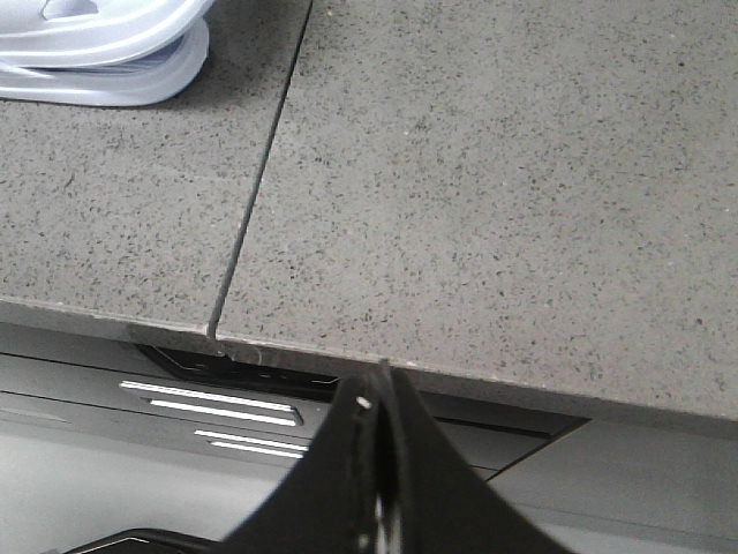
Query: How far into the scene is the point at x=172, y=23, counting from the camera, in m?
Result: The camera is 0.278 m from the point at x=172, y=23.
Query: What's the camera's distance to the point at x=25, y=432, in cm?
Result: Somewhere near 102.0 cm.
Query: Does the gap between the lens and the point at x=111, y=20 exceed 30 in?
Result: No
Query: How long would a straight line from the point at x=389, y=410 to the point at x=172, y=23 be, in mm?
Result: Around 250 mm, point to point.
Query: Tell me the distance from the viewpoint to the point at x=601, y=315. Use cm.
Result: 27.8 cm, roughly.
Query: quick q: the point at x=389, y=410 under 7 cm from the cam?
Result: No
